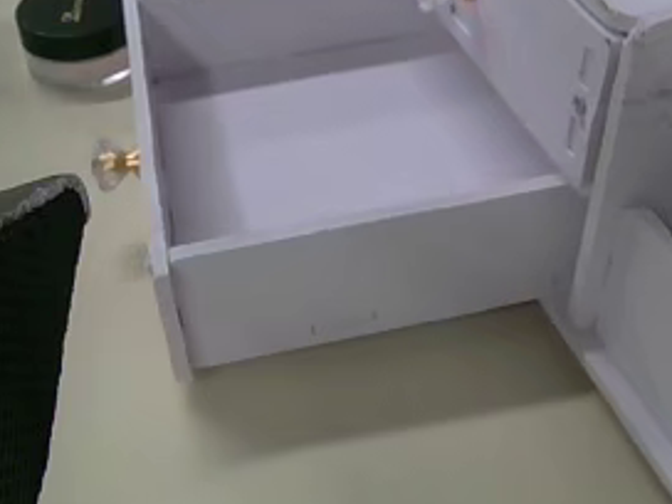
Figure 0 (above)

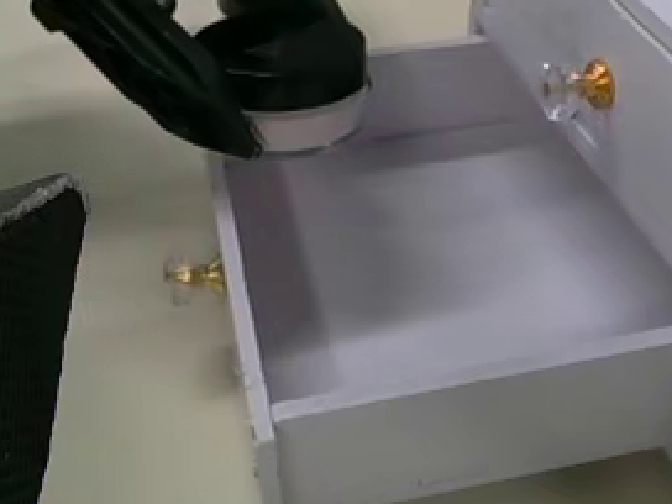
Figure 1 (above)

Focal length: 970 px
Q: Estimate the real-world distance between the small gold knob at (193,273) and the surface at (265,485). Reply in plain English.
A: Roughly 3.1 inches.
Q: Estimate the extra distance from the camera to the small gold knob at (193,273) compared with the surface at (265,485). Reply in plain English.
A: 2.2 inches.
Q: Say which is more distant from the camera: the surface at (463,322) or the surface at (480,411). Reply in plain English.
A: The surface at (463,322), by depth.
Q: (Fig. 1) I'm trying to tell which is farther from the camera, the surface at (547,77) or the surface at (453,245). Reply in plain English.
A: The surface at (453,245), by depth.
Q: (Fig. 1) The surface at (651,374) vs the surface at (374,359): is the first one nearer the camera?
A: Yes
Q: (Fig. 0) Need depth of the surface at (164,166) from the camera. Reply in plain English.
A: Looks like 13.5 inches.
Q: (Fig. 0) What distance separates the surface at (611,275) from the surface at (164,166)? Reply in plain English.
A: Roughly 6.3 inches in a straight line.
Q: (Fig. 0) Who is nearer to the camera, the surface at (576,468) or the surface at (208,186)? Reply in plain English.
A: The surface at (576,468).
